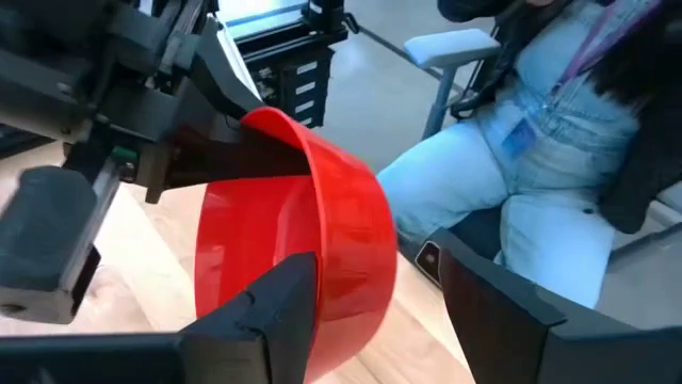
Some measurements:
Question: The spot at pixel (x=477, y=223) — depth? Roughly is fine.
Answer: 794 mm

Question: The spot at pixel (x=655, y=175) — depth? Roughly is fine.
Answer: 577 mm

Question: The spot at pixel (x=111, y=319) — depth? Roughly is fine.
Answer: 299 mm

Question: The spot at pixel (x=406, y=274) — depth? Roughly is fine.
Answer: 363 mm

